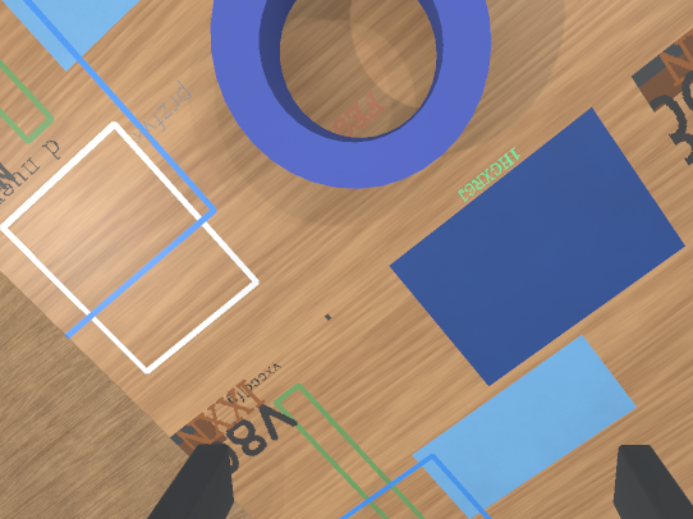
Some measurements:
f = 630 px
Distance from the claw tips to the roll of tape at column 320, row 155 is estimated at seven inches.
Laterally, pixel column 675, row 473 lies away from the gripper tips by six inches to the right.
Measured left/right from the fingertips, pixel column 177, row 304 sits five inches to the left.
